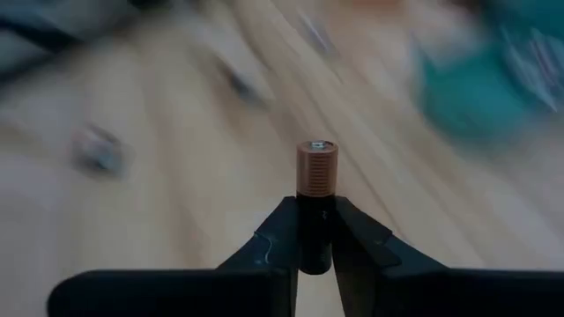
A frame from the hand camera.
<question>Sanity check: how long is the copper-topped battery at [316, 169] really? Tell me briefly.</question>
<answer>Lengthwise, the copper-topped battery at [316, 169] comes in at around 0.02 metres.</answer>
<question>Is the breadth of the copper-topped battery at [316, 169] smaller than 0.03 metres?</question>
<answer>yes</answer>
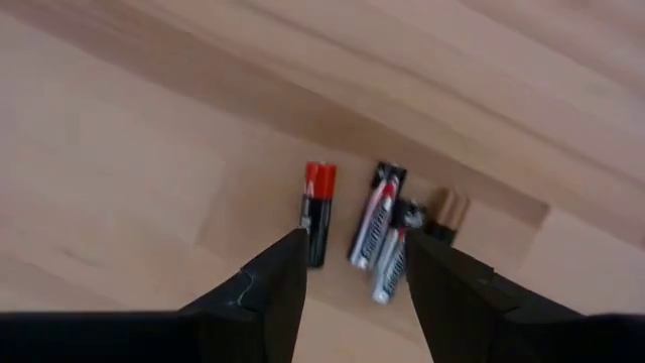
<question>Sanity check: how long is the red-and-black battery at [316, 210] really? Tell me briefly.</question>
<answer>Lengthwise, the red-and-black battery at [316, 210] comes in at around 0.05 metres.</answer>
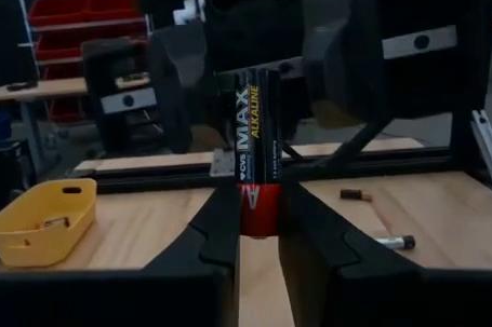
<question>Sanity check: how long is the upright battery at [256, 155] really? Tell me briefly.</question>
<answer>Lengthwise, the upright battery at [256, 155] comes in at around 0.05 metres.</answer>
